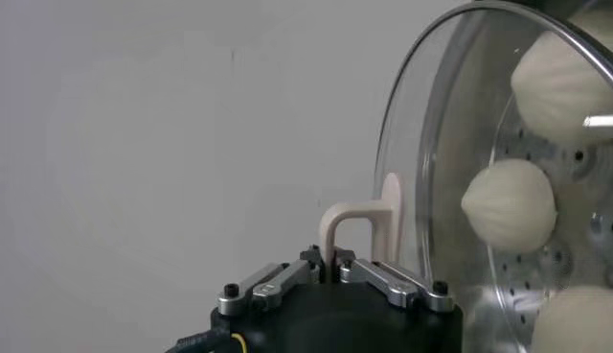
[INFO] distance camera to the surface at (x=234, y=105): 48.6 centimeters
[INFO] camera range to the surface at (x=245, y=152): 49.6 centimeters
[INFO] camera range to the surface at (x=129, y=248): 52.5 centimeters
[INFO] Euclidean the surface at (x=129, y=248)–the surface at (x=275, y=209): 25.5 centimeters
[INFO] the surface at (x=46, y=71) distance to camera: 48.8 centimeters
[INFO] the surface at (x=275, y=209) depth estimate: 51.0 centimeters
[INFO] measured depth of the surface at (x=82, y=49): 48.2 centimeters
